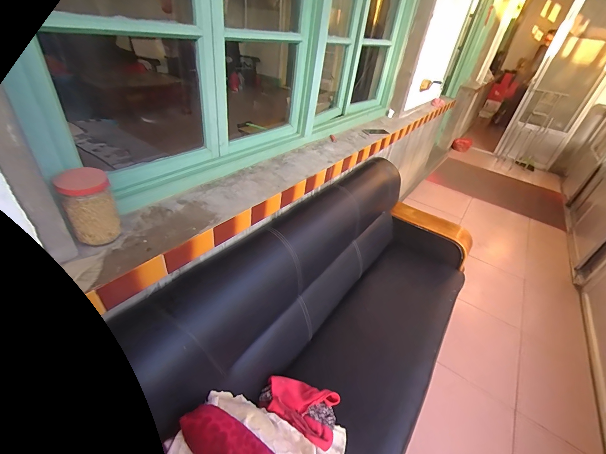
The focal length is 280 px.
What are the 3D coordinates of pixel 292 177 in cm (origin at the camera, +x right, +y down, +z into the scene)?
(-4.3, -20.0, 114.7)

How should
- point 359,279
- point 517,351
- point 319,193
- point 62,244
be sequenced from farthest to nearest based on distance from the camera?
1. point 517,351
2. point 359,279
3. point 319,193
4. point 62,244

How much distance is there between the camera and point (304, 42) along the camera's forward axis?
1.160m

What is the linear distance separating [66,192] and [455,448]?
1947 mm

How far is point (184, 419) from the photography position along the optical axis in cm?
69.5

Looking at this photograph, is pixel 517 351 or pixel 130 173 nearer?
pixel 130 173

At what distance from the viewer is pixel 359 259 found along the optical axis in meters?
1.604

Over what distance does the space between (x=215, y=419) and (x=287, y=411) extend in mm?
321

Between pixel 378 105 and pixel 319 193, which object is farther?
pixel 378 105

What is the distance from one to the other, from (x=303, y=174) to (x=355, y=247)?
1.822 feet

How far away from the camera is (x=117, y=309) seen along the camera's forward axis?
2.542ft

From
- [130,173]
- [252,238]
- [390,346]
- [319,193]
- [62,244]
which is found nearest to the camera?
[62,244]

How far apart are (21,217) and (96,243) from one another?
15.5 cm

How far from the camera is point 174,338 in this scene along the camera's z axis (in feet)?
2.433

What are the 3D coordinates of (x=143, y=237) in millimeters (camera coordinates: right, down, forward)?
(-425, 28, 757)

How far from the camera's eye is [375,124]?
77.95 inches

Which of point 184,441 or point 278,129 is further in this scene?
point 278,129

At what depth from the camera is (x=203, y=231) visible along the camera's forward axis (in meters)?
0.821

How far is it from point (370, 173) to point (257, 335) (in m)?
1.211

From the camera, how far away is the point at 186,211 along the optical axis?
882 millimetres

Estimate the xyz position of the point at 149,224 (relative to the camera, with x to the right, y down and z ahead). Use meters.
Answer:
(-0.432, -0.007, 0.798)

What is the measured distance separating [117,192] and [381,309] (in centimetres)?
123.8

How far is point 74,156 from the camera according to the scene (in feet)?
2.263
